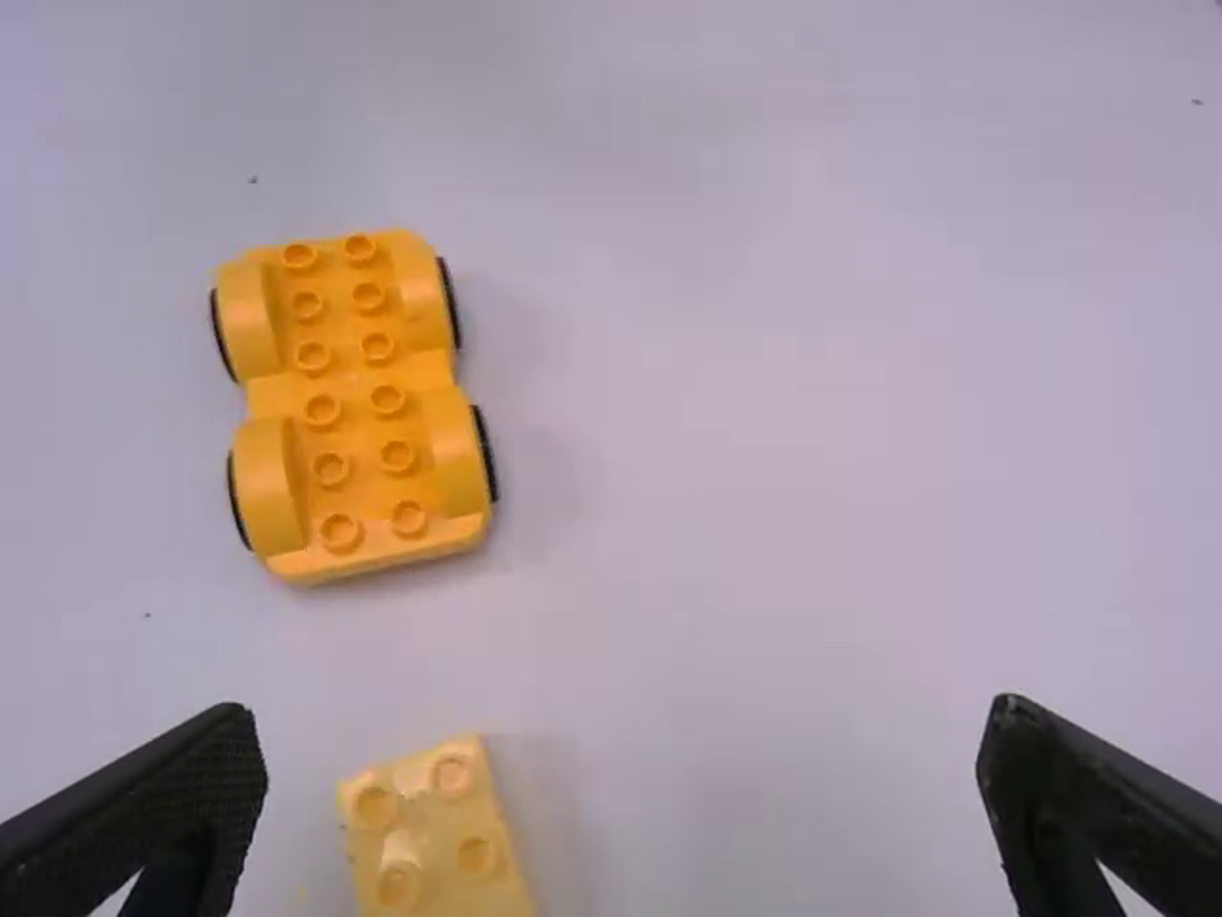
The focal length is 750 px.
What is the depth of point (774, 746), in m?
0.191
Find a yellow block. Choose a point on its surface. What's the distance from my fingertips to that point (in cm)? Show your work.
Where the fingertips would meet: at (618, 742), depth ≈ 9.5 cm
Yellow block: at (430, 849), depth ≈ 15.4 cm
Forward = object depth - fingertip depth = 15.4 - 9.5 = 5.9 cm
Right of the fingertips ≈ -3.9 cm
Down from the fingertips ≈ 4.4 cm
Distance = √(forward² + right² + down²) = √(5.9² + (-3.9)² + 4.4²) = 8.3 cm
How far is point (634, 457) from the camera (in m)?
0.218
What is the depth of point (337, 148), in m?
0.248
